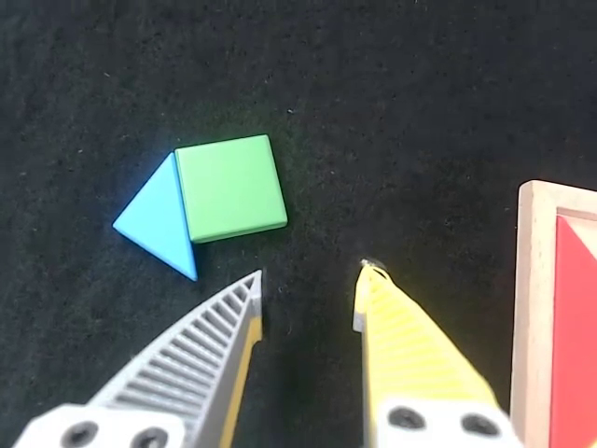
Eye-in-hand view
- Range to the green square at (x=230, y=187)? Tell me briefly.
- Depth: 6.0 inches.
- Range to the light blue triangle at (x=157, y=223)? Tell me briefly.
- Depth: 5.8 inches.
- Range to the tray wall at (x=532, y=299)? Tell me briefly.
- Depth: 6.3 inches.
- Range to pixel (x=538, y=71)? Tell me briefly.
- Depth: 7.4 inches.
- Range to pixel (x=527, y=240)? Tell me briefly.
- Depth: 6.5 inches.
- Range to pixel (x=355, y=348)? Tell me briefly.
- Depth: 6.0 inches.
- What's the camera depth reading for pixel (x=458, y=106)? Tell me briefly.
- Roughly 7.1 inches from the viewpoint.
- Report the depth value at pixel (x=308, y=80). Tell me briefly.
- Maybe 6.9 inches.
